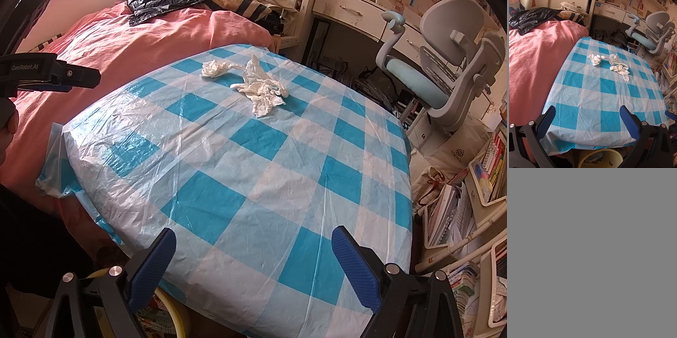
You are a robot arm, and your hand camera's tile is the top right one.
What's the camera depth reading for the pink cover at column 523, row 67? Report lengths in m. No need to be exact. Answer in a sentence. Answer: As far as I can tell, the pink cover at column 523, row 67 is 0.16 m from the camera.
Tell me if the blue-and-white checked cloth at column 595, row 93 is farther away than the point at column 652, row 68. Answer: no
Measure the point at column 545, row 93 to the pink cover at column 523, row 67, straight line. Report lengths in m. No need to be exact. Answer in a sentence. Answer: Taking depth into account, the point at column 545, row 93 and the pink cover at column 523, row 67 are 0.11 m apart.
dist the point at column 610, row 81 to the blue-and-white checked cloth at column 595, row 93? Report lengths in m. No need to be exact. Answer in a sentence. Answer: The Euclidean distance from the point at column 610, row 81 to the blue-and-white checked cloth at column 595, row 93 measures 0.08 m.
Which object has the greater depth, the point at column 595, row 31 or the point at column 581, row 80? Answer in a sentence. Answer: Comparing the point at column 581, row 80 and the point at column 595, row 31, the more distant object is the point at column 595, row 31.
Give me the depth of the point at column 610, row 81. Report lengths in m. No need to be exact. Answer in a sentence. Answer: The point at column 610, row 81 lies at roughly 0.27 m from the camera.
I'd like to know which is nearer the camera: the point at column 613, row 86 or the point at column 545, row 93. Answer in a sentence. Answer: The point at column 613, row 86 and the point at column 545, row 93 differ in depth, and the closer of them is the point at column 545, row 93.
